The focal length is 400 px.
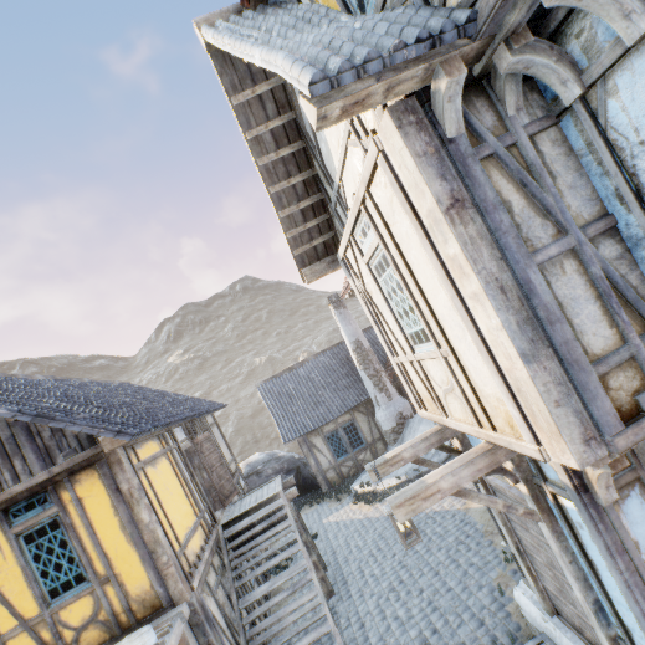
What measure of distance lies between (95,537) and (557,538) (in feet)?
22.8

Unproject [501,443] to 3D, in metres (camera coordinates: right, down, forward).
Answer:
(1.73, 1.17, 3.72)

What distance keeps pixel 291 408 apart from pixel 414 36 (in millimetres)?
17720

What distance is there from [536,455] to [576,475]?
470 millimetres

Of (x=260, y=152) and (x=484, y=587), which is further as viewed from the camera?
(x=484, y=587)

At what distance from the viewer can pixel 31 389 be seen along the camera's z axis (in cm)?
880

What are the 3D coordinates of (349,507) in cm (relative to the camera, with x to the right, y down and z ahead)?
(110, 728, 1536)

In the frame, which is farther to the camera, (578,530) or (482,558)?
(482,558)

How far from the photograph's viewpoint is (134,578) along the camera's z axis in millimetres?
6739

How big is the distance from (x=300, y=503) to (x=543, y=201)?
1807cm

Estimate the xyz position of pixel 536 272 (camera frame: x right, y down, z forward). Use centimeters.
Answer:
(155, -36, 281)

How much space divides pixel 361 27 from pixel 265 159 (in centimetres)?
325

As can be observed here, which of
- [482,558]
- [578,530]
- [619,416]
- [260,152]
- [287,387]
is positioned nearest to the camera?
[619,416]

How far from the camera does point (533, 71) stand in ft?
9.13

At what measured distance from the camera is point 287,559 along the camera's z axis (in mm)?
13569

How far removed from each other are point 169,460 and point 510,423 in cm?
825

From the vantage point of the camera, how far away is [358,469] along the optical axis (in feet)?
60.3

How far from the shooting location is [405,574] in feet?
31.1

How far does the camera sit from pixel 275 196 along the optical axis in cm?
644

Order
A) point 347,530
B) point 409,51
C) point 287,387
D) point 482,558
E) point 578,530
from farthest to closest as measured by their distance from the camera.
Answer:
point 287,387
point 347,530
point 482,558
point 578,530
point 409,51

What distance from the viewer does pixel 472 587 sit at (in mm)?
7905

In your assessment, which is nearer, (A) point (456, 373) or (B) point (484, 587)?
(A) point (456, 373)

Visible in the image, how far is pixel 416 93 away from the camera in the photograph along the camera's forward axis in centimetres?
298
